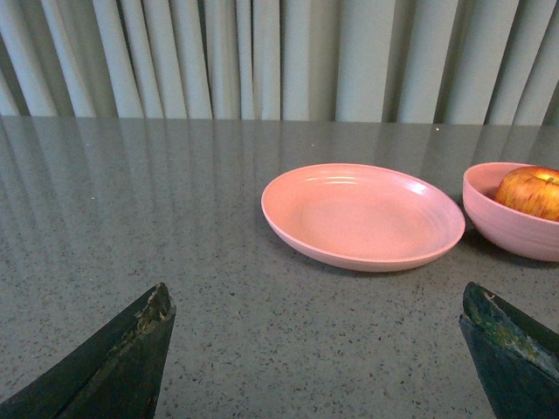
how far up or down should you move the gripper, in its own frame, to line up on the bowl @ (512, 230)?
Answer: 3.2 in down
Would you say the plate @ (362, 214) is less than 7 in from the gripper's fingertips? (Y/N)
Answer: N
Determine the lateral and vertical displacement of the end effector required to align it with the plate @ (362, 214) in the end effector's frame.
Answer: 3.2 in to the right, then 4.5 in down
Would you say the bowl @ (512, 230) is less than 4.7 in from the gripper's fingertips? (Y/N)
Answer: N
